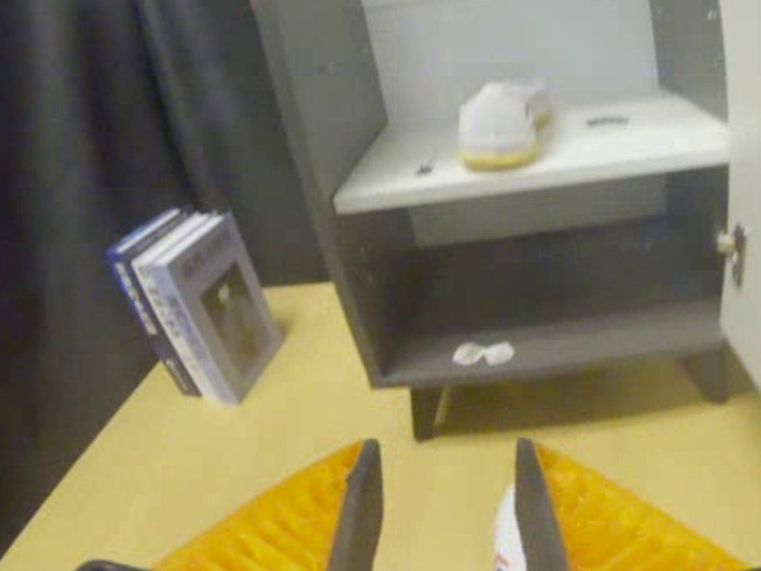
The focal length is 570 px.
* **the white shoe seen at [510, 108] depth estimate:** 43.6 cm
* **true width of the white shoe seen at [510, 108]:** 6.8 cm
